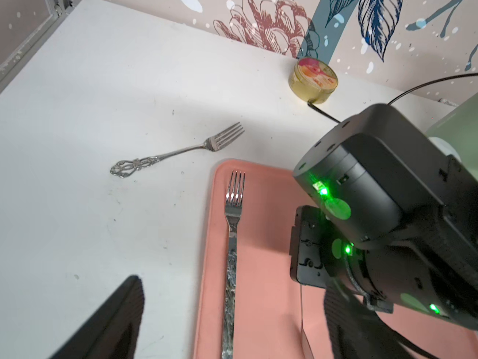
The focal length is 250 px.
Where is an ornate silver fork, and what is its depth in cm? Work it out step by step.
Pixel: (175, 154)
Edge pixels: (112, 174), (244, 131)
Apparent size = sqrt((244 - 112)**2 + (174 - 131)**2) = 139 px
Physical size ~ 21.6 cm
Distance from the camera = focal length * physical size / apparent size = 250 * 21.6 / 139 = 38.8 cm
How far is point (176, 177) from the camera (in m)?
0.354
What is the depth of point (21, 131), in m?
0.330
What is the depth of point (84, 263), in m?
0.269
